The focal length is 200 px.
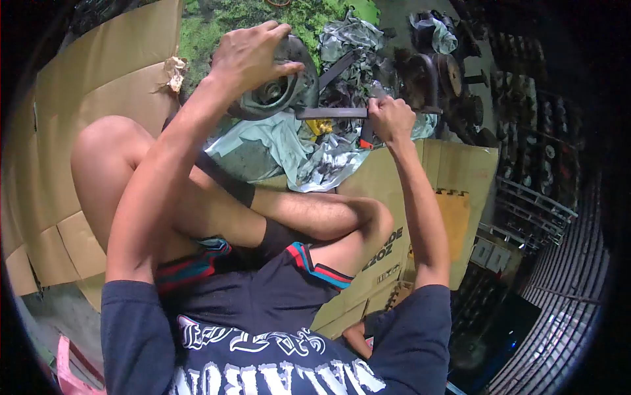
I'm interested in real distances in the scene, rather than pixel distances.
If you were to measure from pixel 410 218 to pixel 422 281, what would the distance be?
12.1cm

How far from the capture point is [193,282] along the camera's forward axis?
0.980 feet

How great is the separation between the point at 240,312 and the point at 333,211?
294mm

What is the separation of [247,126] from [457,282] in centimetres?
128.0

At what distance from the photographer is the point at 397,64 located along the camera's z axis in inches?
19.94

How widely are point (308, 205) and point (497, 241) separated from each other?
244.5cm

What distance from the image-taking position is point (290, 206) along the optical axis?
43.7 centimetres

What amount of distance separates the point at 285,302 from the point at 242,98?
394 mm

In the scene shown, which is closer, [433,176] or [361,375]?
[361,375]

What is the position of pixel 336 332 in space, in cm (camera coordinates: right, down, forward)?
(14.7, 67.4, 89.3)

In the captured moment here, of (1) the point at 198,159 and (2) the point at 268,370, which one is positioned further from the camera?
(1) the point at 198,159

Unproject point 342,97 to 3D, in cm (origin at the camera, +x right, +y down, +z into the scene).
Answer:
(8.4, -25.9, 44.3)

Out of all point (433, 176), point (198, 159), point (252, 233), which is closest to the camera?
point (198, 159)

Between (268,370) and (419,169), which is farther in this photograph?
(419,169)

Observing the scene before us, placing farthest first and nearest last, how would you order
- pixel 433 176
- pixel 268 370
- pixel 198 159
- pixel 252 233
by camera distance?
pixel 433 176
pixel 252 233
pixel 198 159
pixel 268 370

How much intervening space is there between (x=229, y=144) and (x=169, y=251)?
0.863 feet

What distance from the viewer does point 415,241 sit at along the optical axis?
343mm

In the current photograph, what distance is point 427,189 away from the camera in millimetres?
323

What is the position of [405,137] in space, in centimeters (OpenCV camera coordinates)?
(18.9, -12.6, 34.7)

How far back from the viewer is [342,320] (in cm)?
86.9

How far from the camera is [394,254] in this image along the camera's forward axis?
0.90 m

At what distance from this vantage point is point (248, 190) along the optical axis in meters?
0.41

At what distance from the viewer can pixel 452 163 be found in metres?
0.70
